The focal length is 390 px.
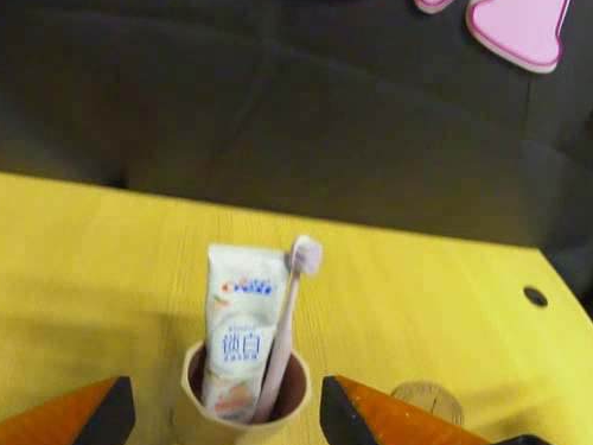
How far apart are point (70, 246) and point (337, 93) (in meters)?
0.321

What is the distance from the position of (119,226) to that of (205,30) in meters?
0.254

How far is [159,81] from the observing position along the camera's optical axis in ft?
1.024

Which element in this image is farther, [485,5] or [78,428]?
[485,5]

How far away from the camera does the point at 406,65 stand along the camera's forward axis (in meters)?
0.331

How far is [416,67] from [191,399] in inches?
14.27

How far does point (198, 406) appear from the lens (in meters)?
0.169

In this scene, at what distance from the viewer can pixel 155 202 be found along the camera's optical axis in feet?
1.466

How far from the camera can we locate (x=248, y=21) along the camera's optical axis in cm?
28.0

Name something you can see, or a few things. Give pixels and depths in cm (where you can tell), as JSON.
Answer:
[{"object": "pink toothbrush", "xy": [291, 313]}, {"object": "round coaster", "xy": [427, 396], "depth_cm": 31.4}, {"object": "white toothpaste tube", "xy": [235, 325], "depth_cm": 19.5}, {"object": "tan cup", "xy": [234, 430], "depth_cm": 16.9}]

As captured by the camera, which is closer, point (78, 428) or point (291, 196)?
point (78, 428)

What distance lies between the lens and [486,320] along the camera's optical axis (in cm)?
44.1

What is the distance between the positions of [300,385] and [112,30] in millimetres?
340

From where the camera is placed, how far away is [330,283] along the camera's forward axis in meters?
0.419

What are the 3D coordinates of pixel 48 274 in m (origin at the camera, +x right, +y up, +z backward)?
(-0.231, -0.058, -0.299)

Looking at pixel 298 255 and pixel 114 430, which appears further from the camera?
pixel 298 255

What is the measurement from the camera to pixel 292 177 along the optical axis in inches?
17.21

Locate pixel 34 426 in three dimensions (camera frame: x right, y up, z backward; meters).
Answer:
(-0.077, -0.074, -0.081)
